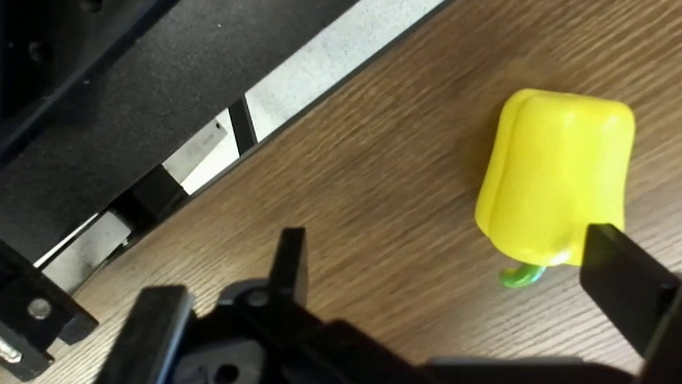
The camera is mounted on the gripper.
Tell me the depth offset from the spot at (352, 86) to the spot at (532, 347).
Options: 6.2 centimeters | 4.3 centimeters
4.3 centimeters
Tell me which of the spot at (95, 345) and the spot at (104, 43) is more distant from the lens.
Options: the spot at (95, 345) | the spot at (104, 43)
the spot at (95, 345)
What's the depth of the spot at (136, 243) in this frame?
Options: 23.6 centimeters | 2.4 centimeters | 11.0 centimeters | 5.1 centimeters
23.6 centimeters
Please verify whether the lens is less than 9 centimeters from the spot at (322, 232).
Options: Yes | No
No
Quick check: how far is the spot at (322, 232) from the spot at (104, 43)?
Options: 21.4 centimeters | 11.2 centimeters
11.2 centimeters
